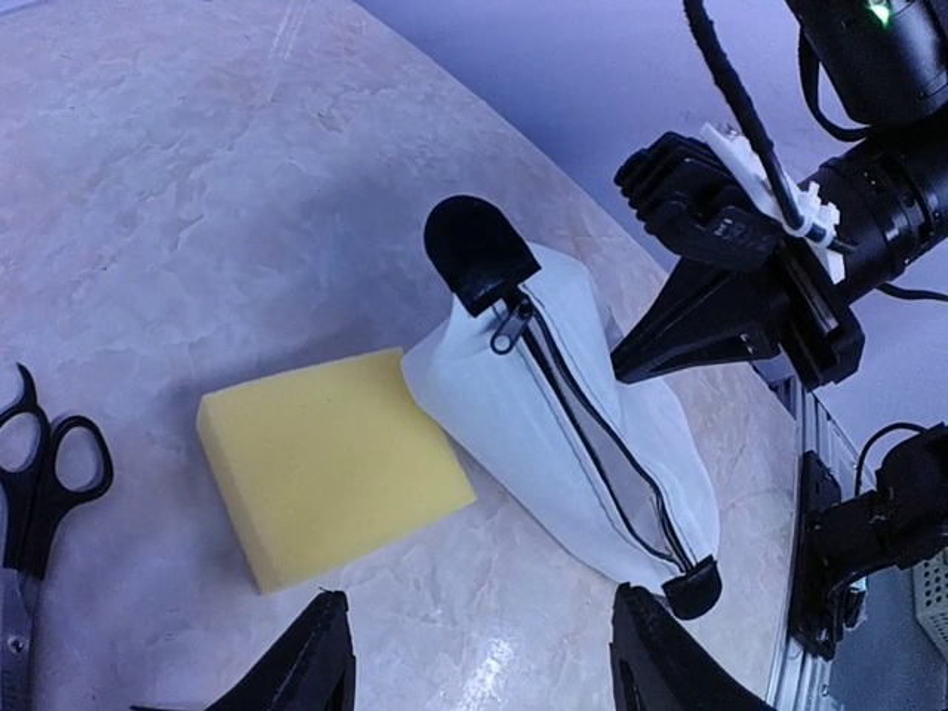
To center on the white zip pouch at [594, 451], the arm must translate right.
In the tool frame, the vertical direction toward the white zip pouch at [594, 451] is down.
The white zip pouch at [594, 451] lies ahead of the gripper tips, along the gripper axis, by 96 mm.
